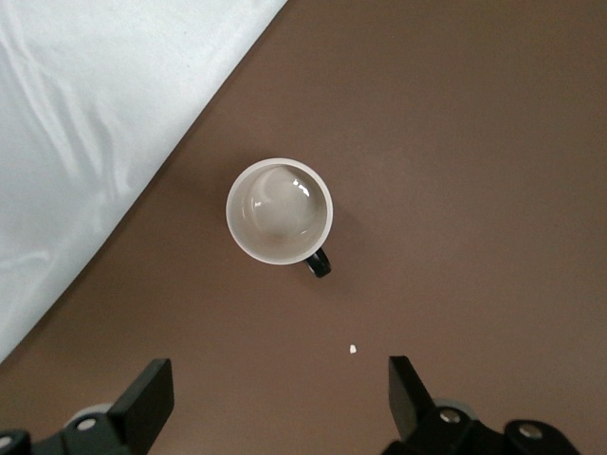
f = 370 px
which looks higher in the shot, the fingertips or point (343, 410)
the fingertips

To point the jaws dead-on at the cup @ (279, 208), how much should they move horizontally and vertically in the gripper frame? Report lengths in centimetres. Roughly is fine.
left 2 centimetres and up 5 centimetres

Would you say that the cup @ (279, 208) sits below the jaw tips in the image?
no

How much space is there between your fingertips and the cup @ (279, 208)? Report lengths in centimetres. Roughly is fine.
26 centimetres

